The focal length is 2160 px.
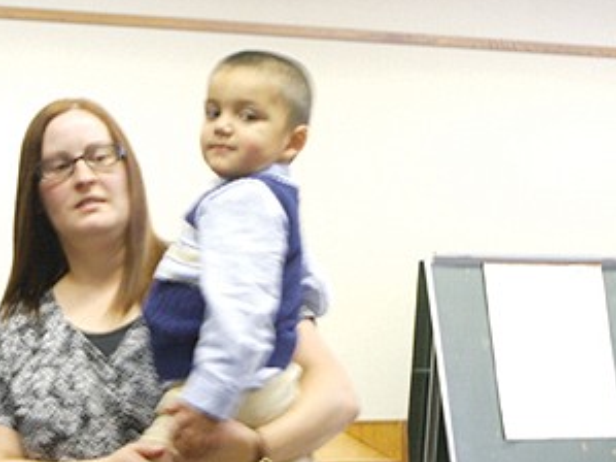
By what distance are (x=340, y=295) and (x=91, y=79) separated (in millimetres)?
1492

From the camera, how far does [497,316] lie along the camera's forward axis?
9.48 metres

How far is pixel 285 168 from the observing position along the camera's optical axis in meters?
3.48

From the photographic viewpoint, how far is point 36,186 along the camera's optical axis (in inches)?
123

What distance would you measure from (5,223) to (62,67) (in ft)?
2.34

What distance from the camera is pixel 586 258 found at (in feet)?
32.2

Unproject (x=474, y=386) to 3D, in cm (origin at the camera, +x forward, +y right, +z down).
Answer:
(931, 72, 67)

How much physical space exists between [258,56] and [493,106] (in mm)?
6678

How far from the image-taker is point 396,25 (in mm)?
9890

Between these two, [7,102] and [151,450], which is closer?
[151,450]

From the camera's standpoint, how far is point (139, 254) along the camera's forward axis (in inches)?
121

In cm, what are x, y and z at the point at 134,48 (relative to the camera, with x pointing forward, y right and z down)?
(924, -74, -78)

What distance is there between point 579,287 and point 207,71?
6.43ft

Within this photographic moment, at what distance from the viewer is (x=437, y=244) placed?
992 cm

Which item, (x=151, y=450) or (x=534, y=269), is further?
(x=534, y=269)

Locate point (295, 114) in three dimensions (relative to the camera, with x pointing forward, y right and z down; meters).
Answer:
(3.50, -0.02, -0.19)

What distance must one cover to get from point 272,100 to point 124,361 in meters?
0.64

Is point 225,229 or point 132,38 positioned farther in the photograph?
point 132,38

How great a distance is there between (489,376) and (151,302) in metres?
6.42

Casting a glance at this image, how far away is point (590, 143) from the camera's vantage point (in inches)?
410

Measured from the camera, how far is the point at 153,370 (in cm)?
302
